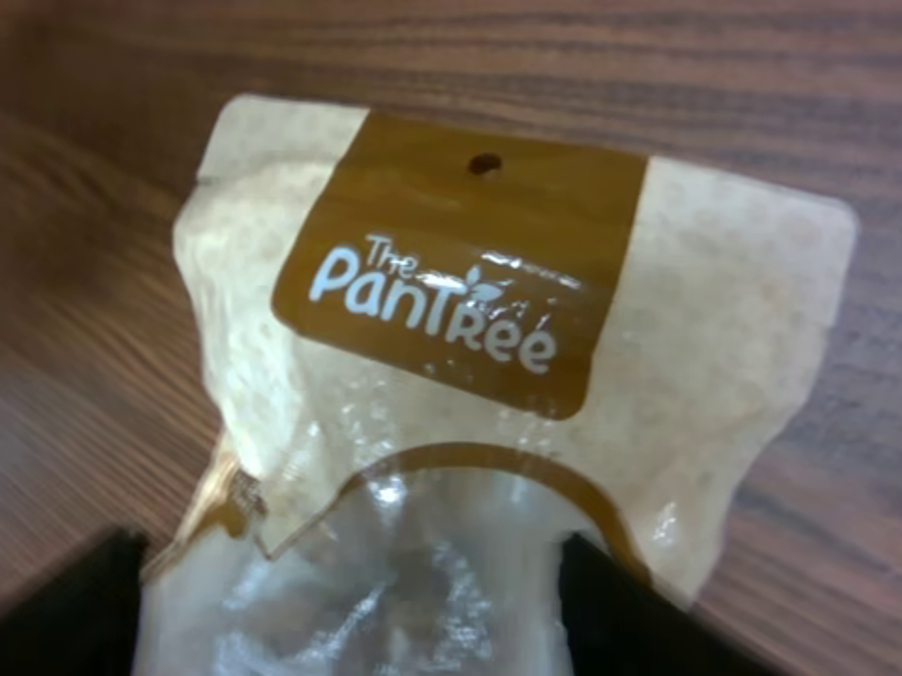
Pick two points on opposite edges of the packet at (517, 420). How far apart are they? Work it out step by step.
Physical span ≈ 13.2 cm
Endpoints: (206, 385), (761, 448)
Apparent span = √((761 - 206)² + (448 - 385)²) = 559 px
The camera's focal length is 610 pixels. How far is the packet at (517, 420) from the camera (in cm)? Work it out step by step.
Distance = focal length × physical span / apparent span = 610 × 13.2 / 559 = 14.4 cm
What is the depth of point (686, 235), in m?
0.142
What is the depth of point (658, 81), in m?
0.149
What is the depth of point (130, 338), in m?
0.207
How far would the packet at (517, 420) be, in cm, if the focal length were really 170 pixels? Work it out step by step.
Distance = focal length × physical span / apparent span = 170 × 13.2 / 559 = 4.0 cm
